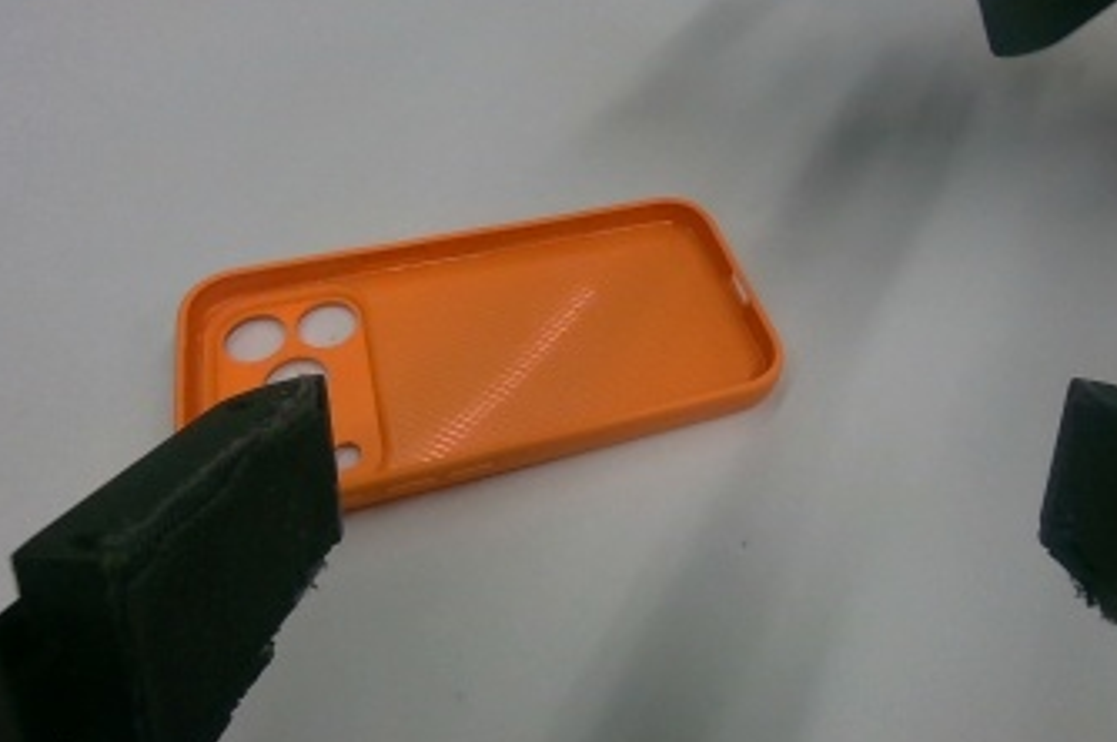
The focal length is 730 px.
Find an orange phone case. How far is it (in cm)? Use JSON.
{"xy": [469, 345], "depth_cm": 20.1}
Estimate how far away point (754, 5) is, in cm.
31.8
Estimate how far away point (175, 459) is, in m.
0.065
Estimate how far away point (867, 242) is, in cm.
23.8
